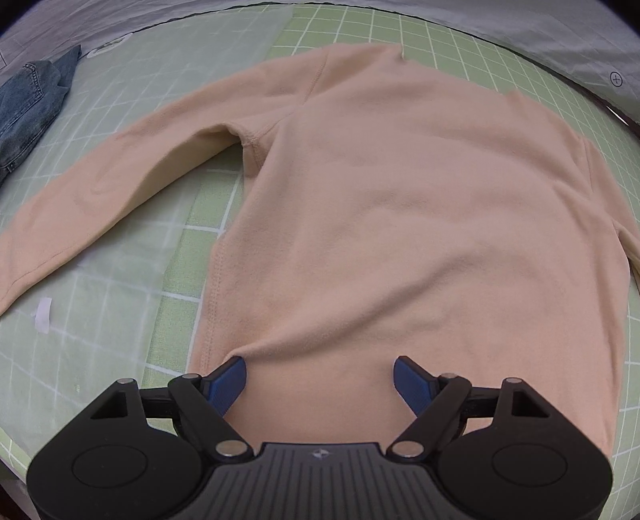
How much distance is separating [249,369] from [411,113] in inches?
8.80

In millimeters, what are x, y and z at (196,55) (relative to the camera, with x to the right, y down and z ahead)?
(-140, -269, 238)

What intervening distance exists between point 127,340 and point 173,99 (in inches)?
8.72

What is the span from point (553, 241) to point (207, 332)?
258mm

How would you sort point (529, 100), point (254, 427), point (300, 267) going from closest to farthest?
point (254, 427) < point (300, 267) < point (529, 100)

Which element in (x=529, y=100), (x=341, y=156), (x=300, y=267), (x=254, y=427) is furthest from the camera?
(x=529, y=100)

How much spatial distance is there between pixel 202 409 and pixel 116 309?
139 millimetres

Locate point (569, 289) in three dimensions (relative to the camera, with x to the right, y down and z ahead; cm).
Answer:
(20.1, -0.2, 17.8)

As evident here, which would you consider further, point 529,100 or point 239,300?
point 529,100

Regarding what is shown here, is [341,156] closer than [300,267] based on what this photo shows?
No

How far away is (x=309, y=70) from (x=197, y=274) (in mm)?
190

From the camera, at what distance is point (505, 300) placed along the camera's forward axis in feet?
0.557

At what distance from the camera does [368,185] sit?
0.620 ft

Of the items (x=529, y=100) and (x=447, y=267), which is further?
(x=529, y=100)

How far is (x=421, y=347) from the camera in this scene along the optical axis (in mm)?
163

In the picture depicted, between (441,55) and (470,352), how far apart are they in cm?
33.3

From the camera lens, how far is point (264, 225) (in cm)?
16.9

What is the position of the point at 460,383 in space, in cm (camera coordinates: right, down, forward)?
(4.9, 3.2, 9.2)

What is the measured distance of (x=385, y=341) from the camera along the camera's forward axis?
0.535 feet

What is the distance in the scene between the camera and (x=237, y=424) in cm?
15.1

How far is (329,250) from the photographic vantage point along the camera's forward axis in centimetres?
17.9

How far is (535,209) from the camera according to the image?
0.608 ft

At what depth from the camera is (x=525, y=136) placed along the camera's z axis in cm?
20.0
